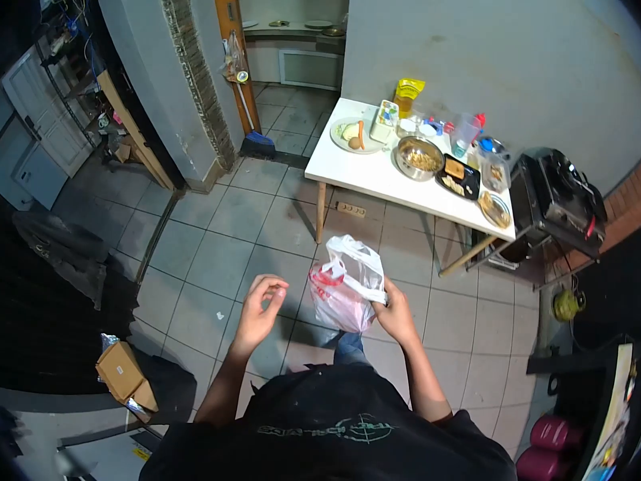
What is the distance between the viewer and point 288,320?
139.2 cm

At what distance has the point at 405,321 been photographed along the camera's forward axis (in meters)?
0.400

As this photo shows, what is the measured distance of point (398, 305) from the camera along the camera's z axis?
417mm

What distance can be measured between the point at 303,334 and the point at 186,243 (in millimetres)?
1026

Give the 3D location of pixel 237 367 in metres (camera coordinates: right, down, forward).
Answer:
(-0.141, 0.217, 0.366)

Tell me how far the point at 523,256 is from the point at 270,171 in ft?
6.718

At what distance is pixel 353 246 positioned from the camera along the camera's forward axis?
41.8 centimetres

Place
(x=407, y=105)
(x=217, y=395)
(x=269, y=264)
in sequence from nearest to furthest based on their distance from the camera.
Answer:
(x=217, y=395) → (x=407, y=105) → (x=269, y=264)

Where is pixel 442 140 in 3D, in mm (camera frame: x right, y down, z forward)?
(636, -515, 1096)

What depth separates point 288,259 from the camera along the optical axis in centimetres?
156.7

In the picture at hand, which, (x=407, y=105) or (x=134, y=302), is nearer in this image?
(x=407, y=105)

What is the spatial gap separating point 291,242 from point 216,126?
949 mm

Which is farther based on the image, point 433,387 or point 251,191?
point 251,191

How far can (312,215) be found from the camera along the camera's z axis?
169.7 cm

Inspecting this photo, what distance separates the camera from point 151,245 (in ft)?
5.069

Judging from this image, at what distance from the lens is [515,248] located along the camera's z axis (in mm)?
1340

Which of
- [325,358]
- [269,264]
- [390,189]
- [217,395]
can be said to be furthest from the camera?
[269,264]

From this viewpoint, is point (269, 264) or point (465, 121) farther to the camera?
point (269, 264)

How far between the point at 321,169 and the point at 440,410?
0.888 m

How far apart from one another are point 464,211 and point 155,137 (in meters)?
1.781

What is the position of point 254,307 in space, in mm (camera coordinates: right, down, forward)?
(-109, 110, 391)

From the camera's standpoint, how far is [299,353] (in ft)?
4.355

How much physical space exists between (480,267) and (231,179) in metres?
2.005
